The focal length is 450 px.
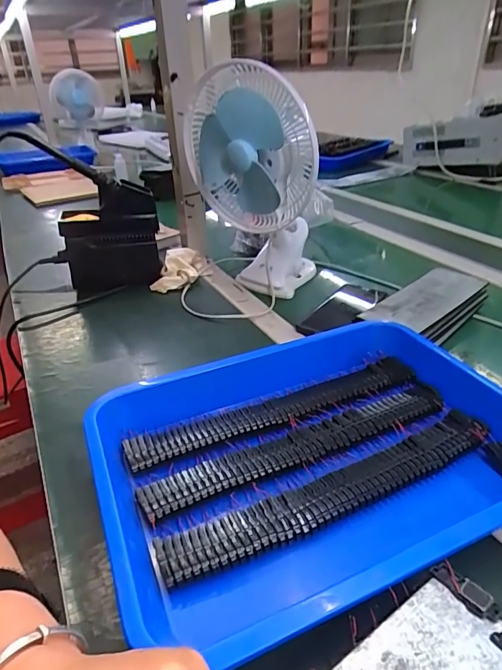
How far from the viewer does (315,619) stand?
0.255 metres

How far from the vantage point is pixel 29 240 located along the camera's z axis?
1080 millimetres

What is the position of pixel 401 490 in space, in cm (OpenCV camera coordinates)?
(12.5, 12.9, 37.3)

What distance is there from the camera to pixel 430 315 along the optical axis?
0.572m

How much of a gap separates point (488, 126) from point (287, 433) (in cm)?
120.1

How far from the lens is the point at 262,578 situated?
31.8 centimetres

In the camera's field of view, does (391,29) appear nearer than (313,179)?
No

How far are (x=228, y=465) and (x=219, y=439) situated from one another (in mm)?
39

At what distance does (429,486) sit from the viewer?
1.249ft

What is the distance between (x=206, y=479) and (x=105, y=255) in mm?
505

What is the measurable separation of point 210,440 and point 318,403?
4.53 inches

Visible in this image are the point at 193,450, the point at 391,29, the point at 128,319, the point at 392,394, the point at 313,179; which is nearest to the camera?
the point at 193,450

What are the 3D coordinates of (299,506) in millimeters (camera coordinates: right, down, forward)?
(37, 133, 348)

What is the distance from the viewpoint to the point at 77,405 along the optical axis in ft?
1.636

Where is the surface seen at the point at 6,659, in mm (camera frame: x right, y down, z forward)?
(-99, 131, 182)

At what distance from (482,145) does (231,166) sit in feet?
3.162

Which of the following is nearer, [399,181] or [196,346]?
[196,346]

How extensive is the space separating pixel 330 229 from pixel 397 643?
0.767 meters

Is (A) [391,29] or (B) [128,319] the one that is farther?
(A) [391,29]

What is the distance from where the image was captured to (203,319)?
2.129ft

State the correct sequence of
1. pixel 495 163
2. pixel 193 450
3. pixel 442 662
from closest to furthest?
1. pixel 442 662
2. pixel 193 450
3. pixel 495 163

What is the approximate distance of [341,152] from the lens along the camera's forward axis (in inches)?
60.20

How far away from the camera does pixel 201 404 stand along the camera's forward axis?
468 mm
